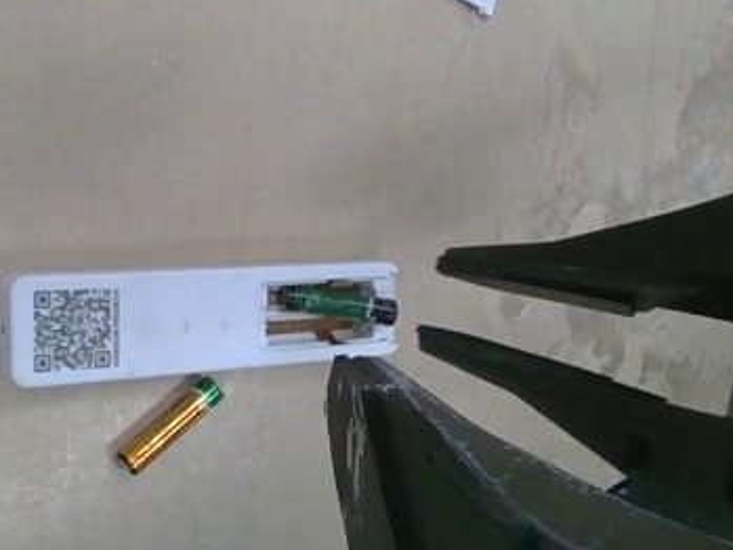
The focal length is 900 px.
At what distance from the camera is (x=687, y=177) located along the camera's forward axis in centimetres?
48.5

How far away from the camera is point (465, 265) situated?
10.25 inches

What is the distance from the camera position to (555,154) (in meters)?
0.428

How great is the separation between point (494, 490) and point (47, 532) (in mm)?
239

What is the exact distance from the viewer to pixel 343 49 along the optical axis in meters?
0.356

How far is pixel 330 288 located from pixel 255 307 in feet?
0.111

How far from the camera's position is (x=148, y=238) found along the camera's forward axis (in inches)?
12.16

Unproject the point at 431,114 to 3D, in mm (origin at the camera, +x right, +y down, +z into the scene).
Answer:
(25, -67, 384)

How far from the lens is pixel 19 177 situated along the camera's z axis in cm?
28.0

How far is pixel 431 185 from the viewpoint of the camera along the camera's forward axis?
1.266 ft

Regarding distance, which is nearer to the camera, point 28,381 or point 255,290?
point 28,381

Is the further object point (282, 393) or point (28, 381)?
point (282, 393)

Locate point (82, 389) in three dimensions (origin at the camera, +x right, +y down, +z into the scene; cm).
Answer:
(-9.6, 3.9, 29.7)

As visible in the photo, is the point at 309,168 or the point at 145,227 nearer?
the point at 145,227

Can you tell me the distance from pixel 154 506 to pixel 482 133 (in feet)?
0.679

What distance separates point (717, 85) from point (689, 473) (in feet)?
1.154

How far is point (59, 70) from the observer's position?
11.25 inches

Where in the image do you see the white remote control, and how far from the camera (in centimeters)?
(160, 328), 29.1 centimeters
